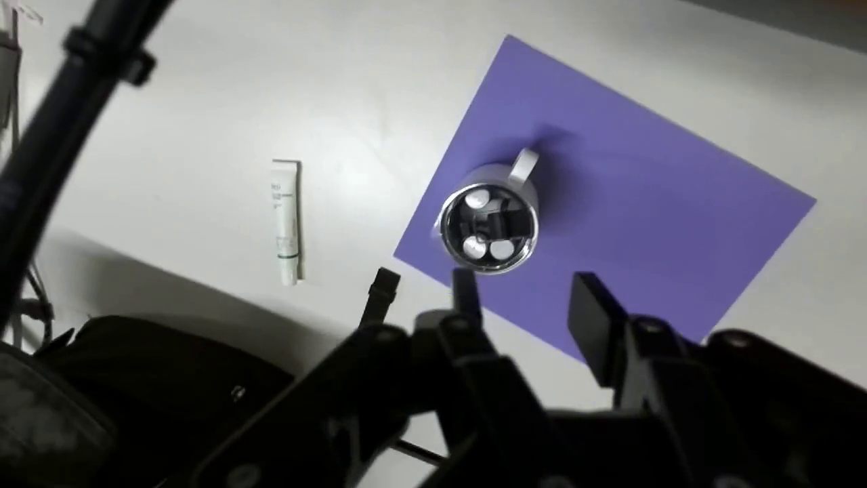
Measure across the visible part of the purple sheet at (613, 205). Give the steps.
Physical size ≈ 25.9 cm
Edge pixels: (543, 339), (661, 117)
Apparent size = sqrt((661 - 543)^2 + (339 - 117)^2) = 251 px
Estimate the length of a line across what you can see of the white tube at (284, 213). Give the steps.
Physical size ≈ 14.3 cm
Edge pixels: (284, 160), (284, 285)
Apparent size = 285 - 160 = 125 px
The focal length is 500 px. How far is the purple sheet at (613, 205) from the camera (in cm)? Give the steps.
Distance from the camera = focal length * physical size / apparent size = 500 * 25.9 / 251 = 51.6 cm
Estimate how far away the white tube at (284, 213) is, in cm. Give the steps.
Distance from the camera = focal length * physical size / apparent size = 500 * 14.3 / 125 = 57.2 cm
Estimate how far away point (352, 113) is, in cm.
52.2
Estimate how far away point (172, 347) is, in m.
0.59
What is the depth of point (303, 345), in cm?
62.5
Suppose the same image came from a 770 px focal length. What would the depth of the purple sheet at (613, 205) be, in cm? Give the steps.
Distance from the camera = focal length * physical size / apparent size = 770 * 25.9 / 251 = 79.5 cm
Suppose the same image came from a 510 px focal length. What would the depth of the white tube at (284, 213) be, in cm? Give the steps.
Distance from the camera = focal length * physical size / apparent size = 510 * 14.3 / 125 = 58.3 cm
